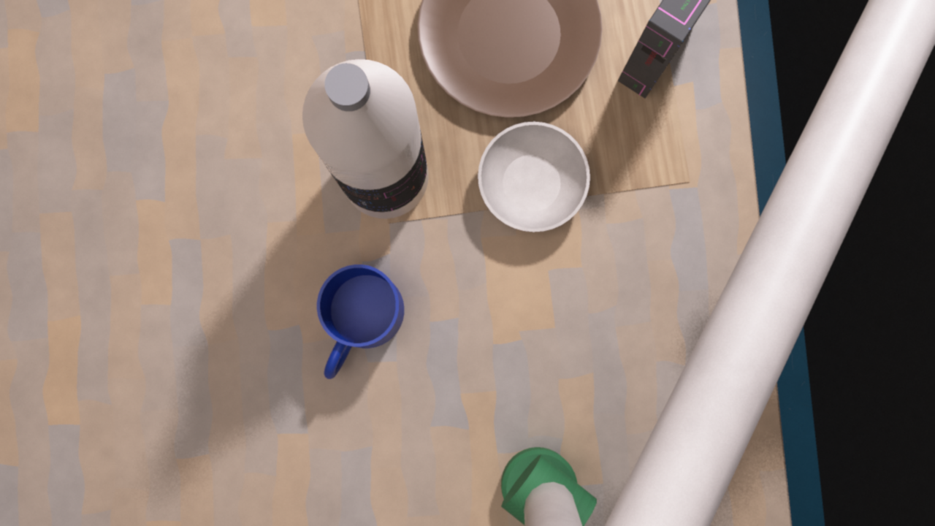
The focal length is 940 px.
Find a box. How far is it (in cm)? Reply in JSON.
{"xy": [660, 43], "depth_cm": 82.7}
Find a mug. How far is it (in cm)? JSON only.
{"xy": [358, 311], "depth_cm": 94.1}
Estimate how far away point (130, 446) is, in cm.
93.0
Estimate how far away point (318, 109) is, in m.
0.694
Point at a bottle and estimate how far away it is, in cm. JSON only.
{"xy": [368, 136], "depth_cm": 69.3}
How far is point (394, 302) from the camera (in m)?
0.942
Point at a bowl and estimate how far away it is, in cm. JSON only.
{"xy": [534, 176], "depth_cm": 95.4}
